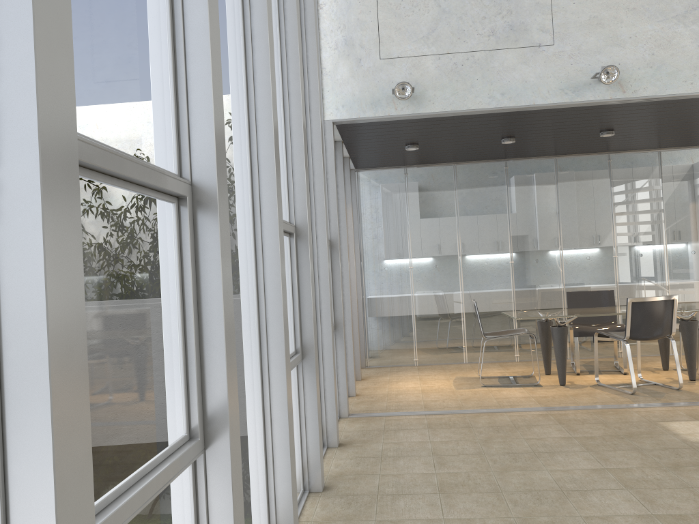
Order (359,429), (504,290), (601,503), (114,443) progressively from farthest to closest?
(504,290) > (359,429) > (601,503) > (114,443)

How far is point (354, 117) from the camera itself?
548 cm

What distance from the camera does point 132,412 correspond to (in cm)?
144

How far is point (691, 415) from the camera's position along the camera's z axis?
4914mm

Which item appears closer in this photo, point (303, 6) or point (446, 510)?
point (446, 510)

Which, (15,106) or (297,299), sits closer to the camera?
(15,106)

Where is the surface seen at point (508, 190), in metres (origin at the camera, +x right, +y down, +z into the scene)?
(2.11, -0.96, 8.04)

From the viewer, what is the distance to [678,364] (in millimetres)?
5842

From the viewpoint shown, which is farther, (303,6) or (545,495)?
(303,6)

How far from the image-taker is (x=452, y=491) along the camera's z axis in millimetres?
3527

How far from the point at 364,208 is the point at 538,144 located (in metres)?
2.41

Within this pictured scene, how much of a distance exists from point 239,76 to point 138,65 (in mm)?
1097

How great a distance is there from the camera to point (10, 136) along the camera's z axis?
929mm

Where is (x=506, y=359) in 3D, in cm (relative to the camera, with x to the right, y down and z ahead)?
(209, 129, 802)

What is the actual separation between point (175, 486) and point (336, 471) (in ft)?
8.10

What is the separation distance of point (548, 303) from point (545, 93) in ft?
11.4

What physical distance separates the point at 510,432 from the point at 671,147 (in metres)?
5.09

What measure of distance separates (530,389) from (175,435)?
5.16 meters

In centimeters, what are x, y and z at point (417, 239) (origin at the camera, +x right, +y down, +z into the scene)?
(91, -31, 814)

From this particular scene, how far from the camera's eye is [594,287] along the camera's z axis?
7961 millimetres

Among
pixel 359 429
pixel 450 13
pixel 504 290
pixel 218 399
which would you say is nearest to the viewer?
pixel 218 399

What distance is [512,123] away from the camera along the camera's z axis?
6.02 meters

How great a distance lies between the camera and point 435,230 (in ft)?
26.7
